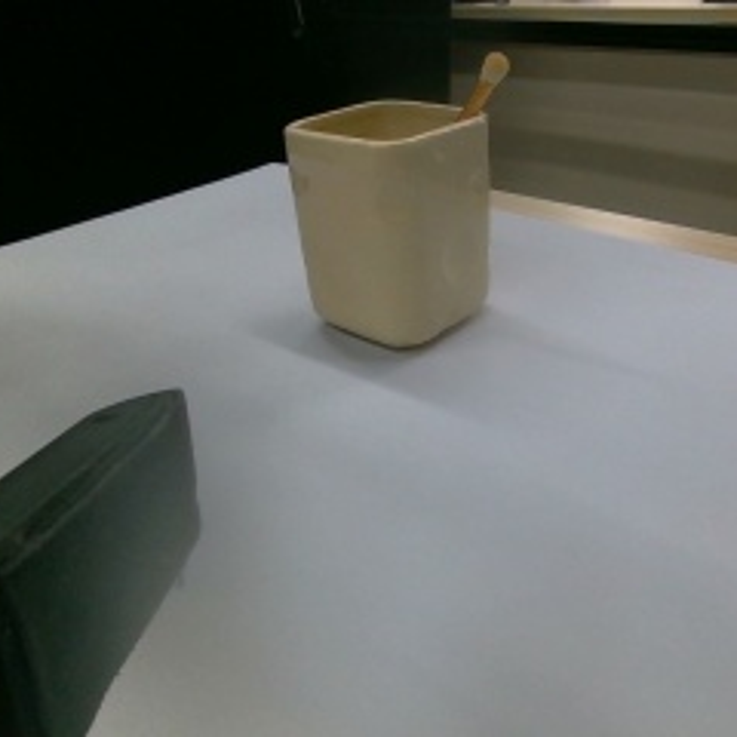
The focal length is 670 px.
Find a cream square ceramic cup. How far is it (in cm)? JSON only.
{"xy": [388, 161], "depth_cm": 29.5}
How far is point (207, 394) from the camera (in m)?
0.327
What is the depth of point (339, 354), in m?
0.354
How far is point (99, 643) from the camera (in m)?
0.067
